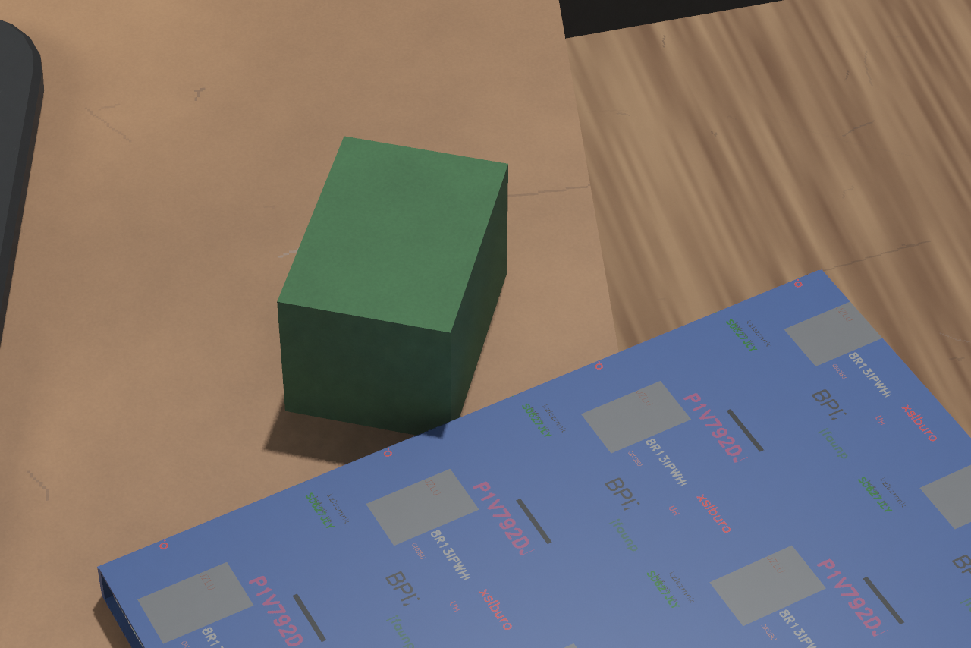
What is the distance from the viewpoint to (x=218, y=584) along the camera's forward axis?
616mm

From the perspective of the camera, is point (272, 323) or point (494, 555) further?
point (272, 323)

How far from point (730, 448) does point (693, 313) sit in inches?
2.22

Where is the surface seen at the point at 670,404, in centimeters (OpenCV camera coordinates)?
(4.4, 1.9, 65.3)

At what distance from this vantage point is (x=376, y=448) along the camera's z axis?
25.94 inches

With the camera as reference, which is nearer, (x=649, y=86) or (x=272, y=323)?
(x=272, y=323)

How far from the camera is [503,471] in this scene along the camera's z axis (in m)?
0.639

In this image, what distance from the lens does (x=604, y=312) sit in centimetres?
69.0

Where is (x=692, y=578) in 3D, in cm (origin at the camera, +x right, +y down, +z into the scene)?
(4.7, 5.7, 61.7)

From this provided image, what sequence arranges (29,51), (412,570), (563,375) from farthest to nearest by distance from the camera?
1. (29,51)
2. (563,375)
3. (412,570)

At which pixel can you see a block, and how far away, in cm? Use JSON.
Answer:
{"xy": [394, 287], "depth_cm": 64.2}

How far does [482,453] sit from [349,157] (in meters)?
0.084

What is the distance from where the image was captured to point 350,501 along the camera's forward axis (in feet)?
2.074

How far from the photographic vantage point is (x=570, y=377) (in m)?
0.659

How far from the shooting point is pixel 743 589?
2.018 ft

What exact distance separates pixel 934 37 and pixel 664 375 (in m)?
0.161

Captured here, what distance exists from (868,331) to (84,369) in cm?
19.2

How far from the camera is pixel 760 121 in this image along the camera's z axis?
2.424 feet
